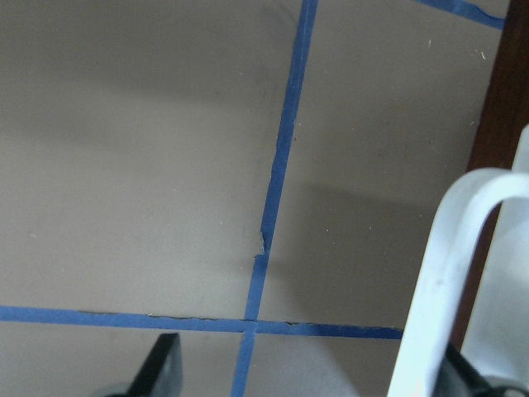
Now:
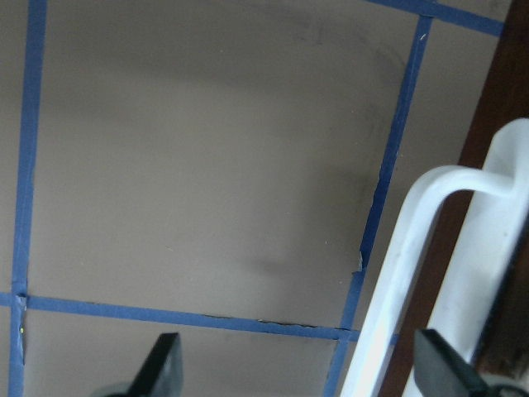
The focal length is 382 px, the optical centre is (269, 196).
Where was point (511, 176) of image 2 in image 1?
moved
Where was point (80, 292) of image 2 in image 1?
out of view
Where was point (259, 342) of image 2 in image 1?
[151, 340]
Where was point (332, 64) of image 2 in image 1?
[213, 20]
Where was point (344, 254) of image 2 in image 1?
[243, 235]
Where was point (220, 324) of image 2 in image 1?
[103, 322]
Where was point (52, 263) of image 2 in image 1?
out of view
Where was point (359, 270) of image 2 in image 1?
[262, 253]
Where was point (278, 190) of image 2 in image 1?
[160, 164]
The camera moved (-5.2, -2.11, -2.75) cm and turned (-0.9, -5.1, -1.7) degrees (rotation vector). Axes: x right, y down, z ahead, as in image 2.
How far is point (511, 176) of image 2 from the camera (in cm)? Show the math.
Same point in image 1: it moved, so can't triangulate
Depth by eye ≈ 13.4 cm
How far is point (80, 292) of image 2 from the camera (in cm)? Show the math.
Same point in image 1: out of view, so can't triangulate
Depth by eye ≈ 26.7 cm
